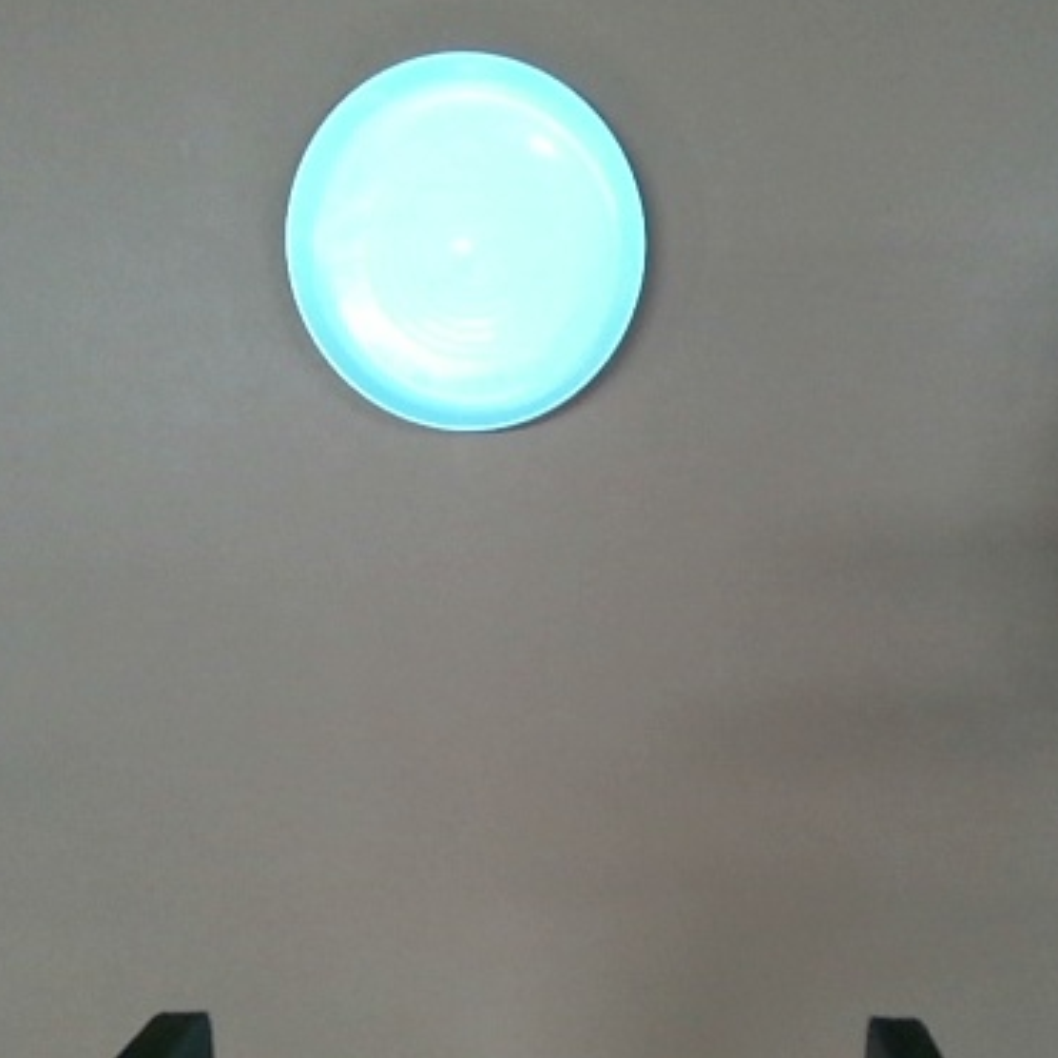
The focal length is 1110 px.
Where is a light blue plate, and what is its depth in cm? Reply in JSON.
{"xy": [469, 238], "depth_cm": 57.7}
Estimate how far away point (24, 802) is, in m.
0.65
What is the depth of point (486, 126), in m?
0.56
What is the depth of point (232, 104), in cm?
57.0
